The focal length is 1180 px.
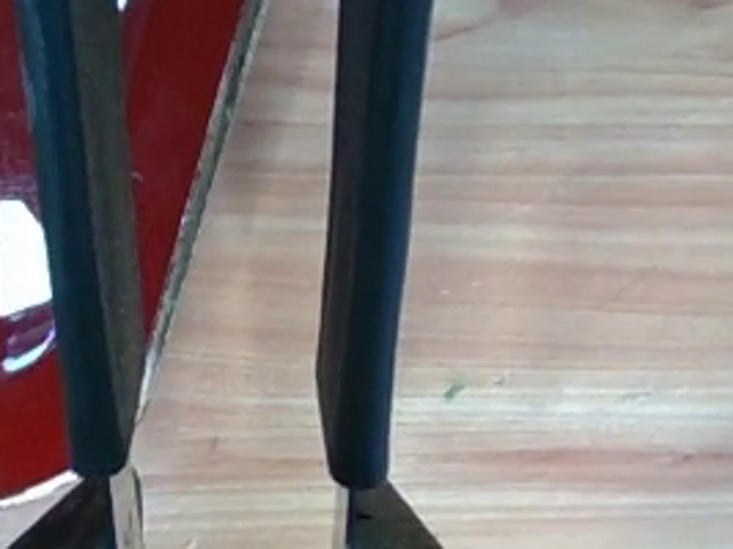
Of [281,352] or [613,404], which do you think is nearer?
[281,352]

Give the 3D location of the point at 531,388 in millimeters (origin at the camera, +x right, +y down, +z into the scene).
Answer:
(32, 22, 232)

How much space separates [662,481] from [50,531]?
0.617 ft

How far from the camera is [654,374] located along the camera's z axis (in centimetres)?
24.0

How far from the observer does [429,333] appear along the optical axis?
21.1cm

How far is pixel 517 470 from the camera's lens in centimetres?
25.3

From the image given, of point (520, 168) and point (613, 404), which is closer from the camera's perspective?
point (520, 168)

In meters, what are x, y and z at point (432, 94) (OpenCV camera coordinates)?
(0.009, -0.025, 0.171)

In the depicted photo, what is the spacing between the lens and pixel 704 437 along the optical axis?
0.863ft

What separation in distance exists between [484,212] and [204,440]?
0.224 feet

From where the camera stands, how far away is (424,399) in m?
0.23

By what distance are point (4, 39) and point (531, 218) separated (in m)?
0.09

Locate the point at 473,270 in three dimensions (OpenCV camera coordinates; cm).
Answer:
(1.8, 0.0, 20.2)

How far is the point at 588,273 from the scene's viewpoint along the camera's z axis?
0.690 ft

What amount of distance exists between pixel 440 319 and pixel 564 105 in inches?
1.87

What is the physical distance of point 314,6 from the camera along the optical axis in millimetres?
155

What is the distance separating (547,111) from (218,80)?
5.3 cm

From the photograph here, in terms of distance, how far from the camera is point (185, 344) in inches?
7.76

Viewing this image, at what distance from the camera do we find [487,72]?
171 millimetres

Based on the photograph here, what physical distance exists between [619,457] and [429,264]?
86 mm
